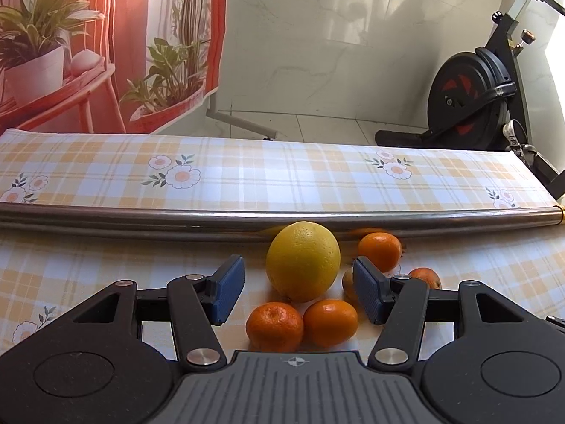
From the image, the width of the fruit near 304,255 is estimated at 5.5 cm.
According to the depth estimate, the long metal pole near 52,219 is 22.6 cm from the camera.
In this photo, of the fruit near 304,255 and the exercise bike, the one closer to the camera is the fruit.
